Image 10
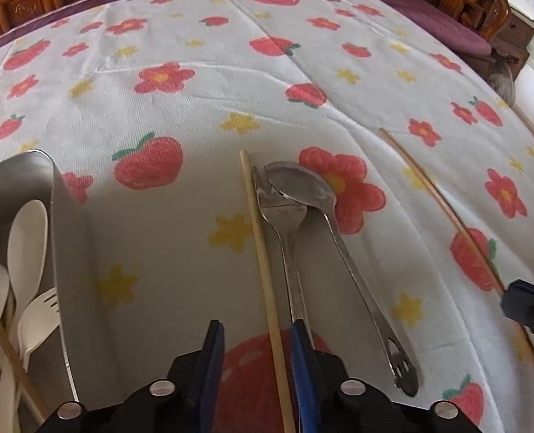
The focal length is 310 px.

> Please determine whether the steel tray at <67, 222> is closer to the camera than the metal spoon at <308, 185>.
Yep.
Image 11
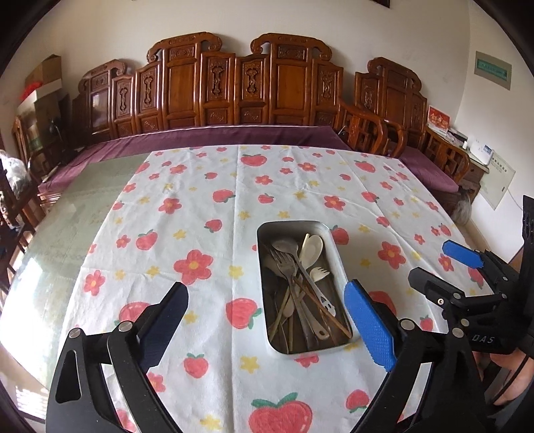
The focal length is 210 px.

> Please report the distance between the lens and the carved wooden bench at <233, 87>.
1.048m.
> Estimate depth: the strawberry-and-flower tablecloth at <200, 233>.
0.383m.
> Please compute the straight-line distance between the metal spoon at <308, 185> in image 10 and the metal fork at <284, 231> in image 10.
0.037m.
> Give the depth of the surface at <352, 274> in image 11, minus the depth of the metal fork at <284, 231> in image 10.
0.169m.
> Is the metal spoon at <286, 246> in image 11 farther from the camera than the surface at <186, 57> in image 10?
Yep.
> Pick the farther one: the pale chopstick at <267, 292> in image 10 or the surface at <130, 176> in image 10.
The surface at <130, 176> in image 10.
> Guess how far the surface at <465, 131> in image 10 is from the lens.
0.267m.
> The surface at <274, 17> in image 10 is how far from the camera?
0.351m.
